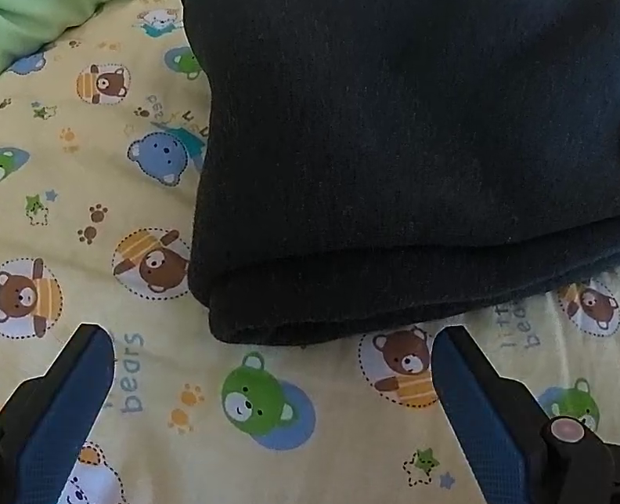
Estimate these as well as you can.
farther one between the spot at (591,487) and the spot at (112,363) - The spot at (112,363)
camera range to the spot at (73,183) - 18 centimetres
distance from the spot at (313,347) to the spot at (580,179) - 11 centimetres
measured depth of the spot at (571,48) - 17 centimetres
